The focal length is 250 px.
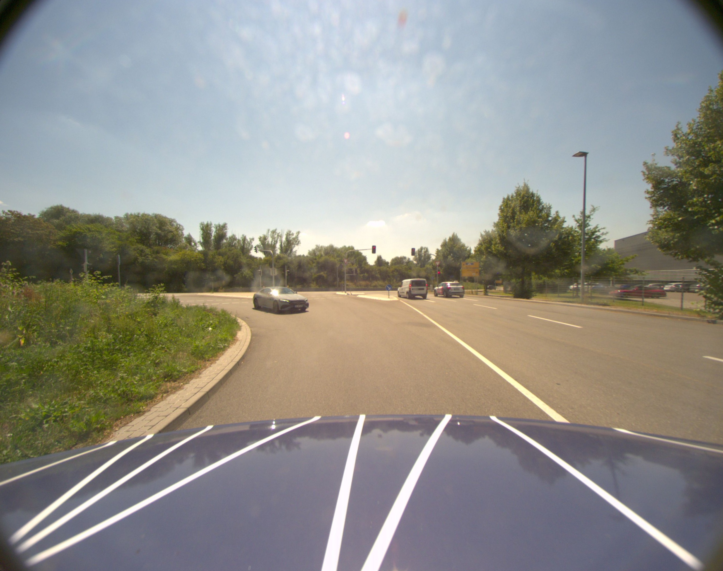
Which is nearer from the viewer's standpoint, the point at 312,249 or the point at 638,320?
the point at 638,320

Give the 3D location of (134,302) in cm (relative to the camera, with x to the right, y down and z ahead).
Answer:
(-848, 51, 941)

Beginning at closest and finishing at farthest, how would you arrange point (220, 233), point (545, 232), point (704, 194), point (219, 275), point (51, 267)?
point (704, 194) → point (545, 232) → point (51, 267) → point (219, 275) → point (220, 233)

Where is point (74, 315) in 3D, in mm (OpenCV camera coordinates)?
(-6647, 626, 5841)

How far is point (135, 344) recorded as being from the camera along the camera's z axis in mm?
5315

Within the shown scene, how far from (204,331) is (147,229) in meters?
55.0

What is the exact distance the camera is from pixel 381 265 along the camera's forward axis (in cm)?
7680

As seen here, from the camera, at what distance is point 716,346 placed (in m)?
5.50

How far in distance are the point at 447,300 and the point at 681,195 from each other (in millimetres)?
13735

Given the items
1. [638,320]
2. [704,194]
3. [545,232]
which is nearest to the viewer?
[704,194]

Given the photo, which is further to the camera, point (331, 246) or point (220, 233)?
point (331, 246)

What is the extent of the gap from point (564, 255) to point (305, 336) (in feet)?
75.7

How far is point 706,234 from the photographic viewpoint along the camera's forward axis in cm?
811

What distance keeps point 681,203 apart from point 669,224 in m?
0.71

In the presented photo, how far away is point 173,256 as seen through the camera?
4102 centimetres

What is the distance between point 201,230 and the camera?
53.3 m

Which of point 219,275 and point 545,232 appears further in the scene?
point 219,275

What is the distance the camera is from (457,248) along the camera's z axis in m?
47.9

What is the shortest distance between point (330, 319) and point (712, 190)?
44.5 ft

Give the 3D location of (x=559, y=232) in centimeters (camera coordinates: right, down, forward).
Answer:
(1566, -445, 2022)

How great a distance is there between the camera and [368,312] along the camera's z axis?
48.8 ft

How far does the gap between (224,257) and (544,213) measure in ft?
163

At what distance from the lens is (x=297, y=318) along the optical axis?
498 inches
